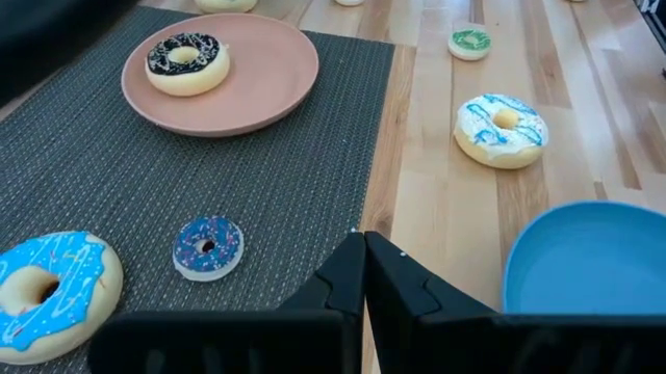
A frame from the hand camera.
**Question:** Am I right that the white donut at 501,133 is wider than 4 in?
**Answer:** No

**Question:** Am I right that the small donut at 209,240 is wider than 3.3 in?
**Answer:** No

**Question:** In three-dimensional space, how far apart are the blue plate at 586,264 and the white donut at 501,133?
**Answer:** 4.8 in

